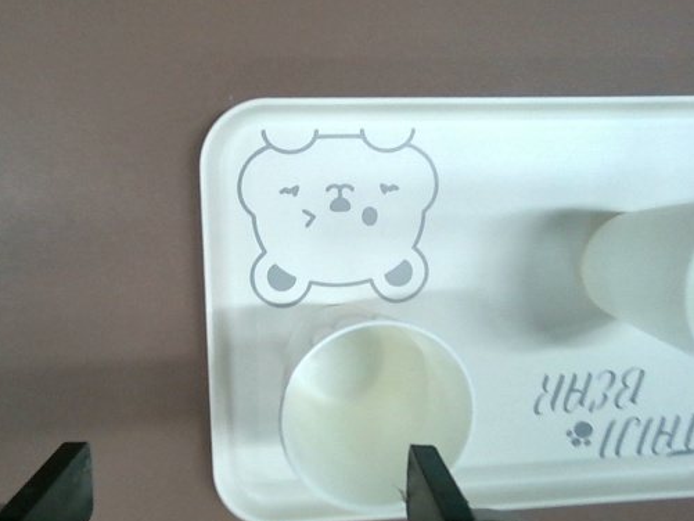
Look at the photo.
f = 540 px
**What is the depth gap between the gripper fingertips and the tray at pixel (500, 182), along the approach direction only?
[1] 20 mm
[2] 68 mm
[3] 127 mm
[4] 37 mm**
3

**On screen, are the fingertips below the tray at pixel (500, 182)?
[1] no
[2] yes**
2

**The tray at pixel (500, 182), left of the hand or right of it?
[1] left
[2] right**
2

